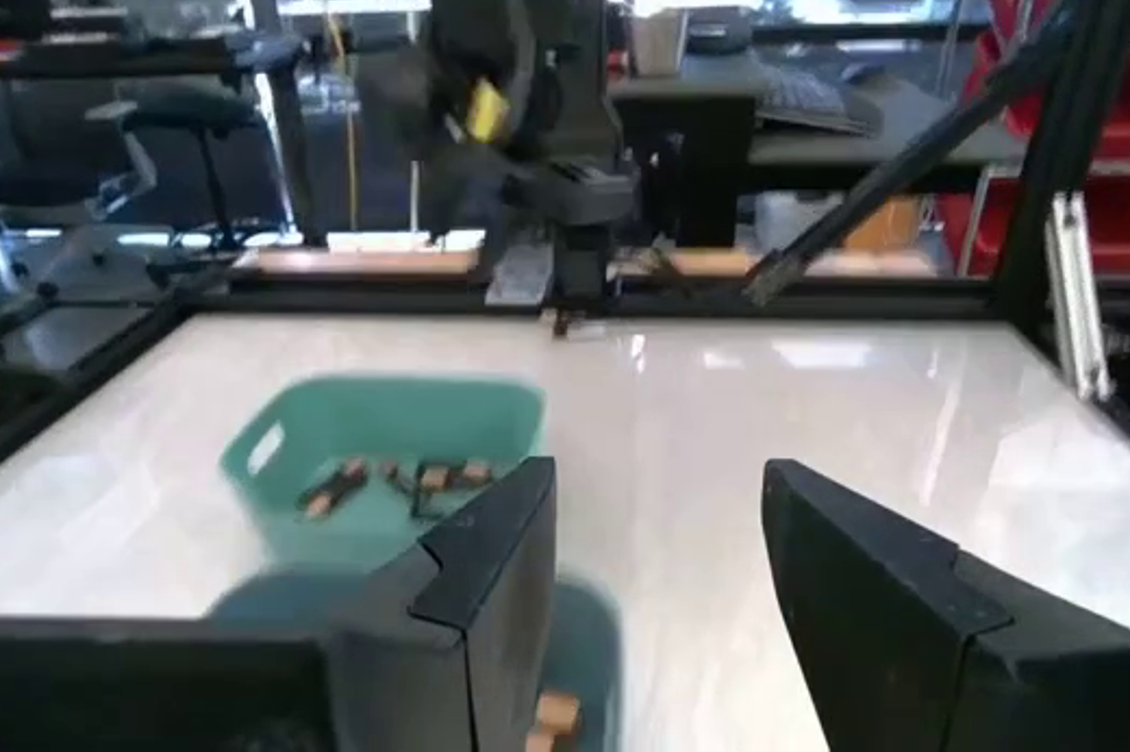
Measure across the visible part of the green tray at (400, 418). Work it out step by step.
Real size ≈ 13.4 cm
Opposite edges: (261, 532), (466, 378)
Size in pixels = √((466 - 261)² + (532 - 378)²) = 256 px
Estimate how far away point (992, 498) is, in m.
0.40
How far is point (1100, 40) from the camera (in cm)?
47.5
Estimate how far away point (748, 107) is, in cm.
90.8
